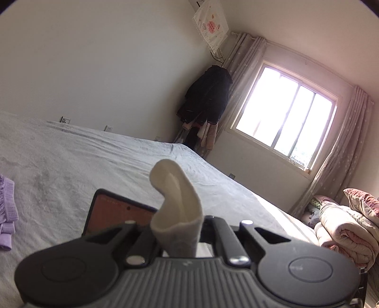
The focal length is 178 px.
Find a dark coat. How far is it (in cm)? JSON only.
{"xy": [206, 94], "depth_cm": 227.2}
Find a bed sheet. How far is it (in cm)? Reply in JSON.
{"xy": [94, 161], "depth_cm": 57.6}
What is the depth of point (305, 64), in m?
1.996
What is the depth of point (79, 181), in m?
0.420
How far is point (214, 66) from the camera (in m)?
2.260
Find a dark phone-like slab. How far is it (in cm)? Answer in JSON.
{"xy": [113, 213], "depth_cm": 17.7}
